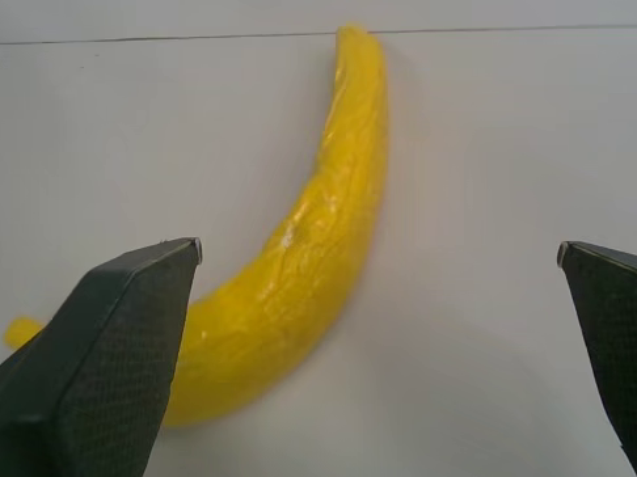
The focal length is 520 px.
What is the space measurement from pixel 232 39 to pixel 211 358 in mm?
153

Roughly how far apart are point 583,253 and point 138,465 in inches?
3.12

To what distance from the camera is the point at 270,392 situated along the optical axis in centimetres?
14.4

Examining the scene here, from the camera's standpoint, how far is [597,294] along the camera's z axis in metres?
0.086

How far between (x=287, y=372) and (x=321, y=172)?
0.057 metres

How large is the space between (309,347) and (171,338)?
0.061 m

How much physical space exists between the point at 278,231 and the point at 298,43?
0.366 ft

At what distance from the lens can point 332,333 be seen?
151mm

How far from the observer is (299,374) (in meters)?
0.146

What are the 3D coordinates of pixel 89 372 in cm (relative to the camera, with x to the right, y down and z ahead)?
(-2.6, 1.5, 6.1)

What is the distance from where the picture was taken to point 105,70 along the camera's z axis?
0.217 m

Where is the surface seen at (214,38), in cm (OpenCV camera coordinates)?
(-4.6, -8.8, 22.5)

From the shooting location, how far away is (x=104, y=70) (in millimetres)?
217

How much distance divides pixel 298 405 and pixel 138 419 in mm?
73

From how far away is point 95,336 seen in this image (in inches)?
2.47

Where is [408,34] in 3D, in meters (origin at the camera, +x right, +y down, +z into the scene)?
(0.038, -0.087, 0.215)

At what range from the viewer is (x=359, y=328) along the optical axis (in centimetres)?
15.0

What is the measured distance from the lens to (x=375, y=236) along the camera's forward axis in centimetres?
16.6
